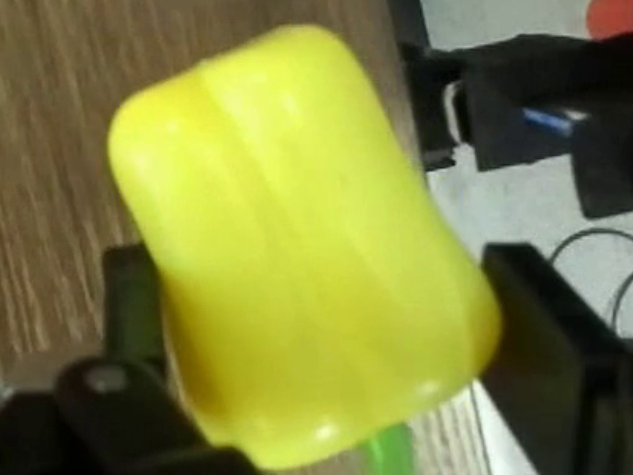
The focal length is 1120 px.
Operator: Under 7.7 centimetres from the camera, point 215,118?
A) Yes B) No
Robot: B)
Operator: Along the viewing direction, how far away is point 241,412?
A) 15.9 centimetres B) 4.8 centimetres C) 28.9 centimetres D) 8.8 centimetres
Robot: A)
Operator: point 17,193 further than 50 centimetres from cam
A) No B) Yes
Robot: A)
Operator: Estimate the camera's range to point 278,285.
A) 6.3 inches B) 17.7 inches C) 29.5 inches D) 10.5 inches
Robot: A)
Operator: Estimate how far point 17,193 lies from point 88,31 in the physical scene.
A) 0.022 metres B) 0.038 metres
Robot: B)
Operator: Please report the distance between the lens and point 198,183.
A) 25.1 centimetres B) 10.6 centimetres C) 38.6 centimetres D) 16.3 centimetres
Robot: D)
